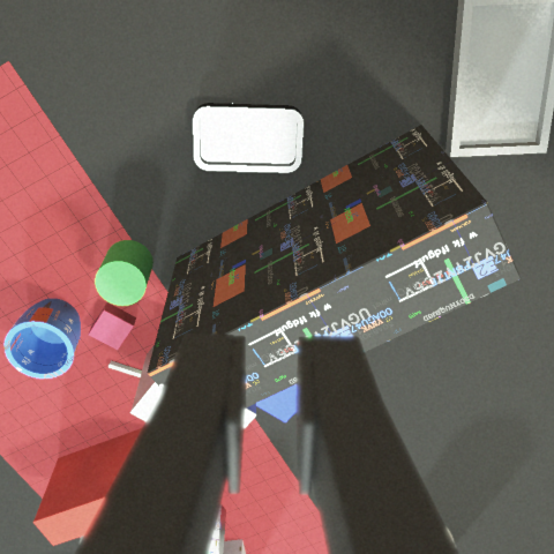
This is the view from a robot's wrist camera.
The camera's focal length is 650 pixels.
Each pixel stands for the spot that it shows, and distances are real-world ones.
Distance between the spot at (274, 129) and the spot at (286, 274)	12 centimetres
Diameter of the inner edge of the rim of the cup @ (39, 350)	4 centimetres
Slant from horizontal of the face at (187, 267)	90 degrees
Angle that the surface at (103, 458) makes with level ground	90 degrees
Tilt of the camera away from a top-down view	28 degrees
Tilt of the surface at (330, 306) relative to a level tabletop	0 degrees
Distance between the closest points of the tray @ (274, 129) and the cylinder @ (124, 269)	8 centimetres
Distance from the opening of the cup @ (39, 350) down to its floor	4 centimetres
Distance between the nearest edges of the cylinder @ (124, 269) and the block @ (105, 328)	2 centimetres
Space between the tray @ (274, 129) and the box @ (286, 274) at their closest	2 centimetres
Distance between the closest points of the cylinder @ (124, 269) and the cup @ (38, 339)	4 centimetres
